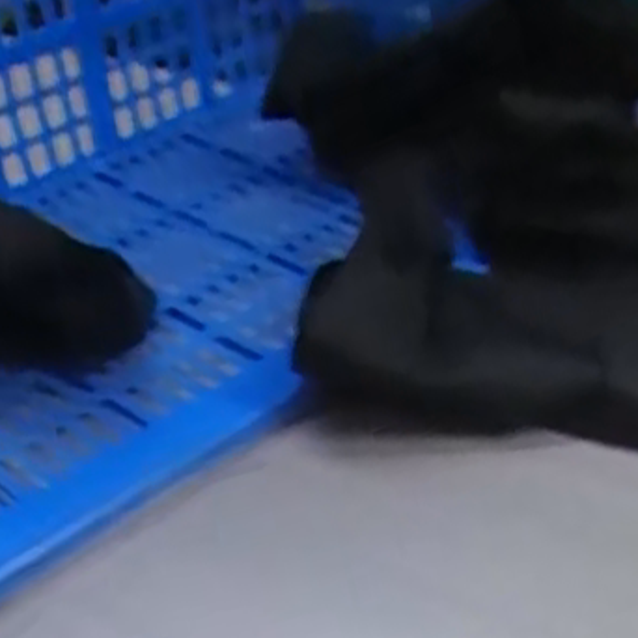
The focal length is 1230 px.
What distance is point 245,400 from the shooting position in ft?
2.071

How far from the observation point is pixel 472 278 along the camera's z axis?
68.2 cm

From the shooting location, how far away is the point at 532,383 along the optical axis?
615 mm

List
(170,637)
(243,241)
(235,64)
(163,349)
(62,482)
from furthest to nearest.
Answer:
(235,64), (243,241), (163,349), (62,482), (170,637)

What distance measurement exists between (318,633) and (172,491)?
116mm

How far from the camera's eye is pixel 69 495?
1.916 ft

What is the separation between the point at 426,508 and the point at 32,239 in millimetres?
237

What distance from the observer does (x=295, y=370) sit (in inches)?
24.90

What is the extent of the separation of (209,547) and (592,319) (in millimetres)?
219

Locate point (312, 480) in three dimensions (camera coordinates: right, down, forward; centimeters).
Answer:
(-0.3, 8.0, 60.2)

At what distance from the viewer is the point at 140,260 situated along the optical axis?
0.788 metres

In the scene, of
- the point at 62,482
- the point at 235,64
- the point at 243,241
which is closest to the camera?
the point at 62,482

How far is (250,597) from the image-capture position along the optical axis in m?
0.544

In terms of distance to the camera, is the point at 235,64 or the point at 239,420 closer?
the point at 239,420

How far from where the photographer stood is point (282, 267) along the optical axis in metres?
0.761

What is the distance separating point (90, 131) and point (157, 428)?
0.305 metres

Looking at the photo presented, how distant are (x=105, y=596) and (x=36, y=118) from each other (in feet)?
1.244

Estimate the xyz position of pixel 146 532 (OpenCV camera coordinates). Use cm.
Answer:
(-8.3, 10.3, 58.3)

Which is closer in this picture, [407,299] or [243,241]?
[407,299]

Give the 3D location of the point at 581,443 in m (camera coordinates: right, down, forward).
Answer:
(0.129, 0.062, 0.610)

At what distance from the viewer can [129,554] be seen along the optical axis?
57.3 centimetres

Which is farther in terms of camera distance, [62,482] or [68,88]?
[68,88]

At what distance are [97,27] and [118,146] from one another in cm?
8.1
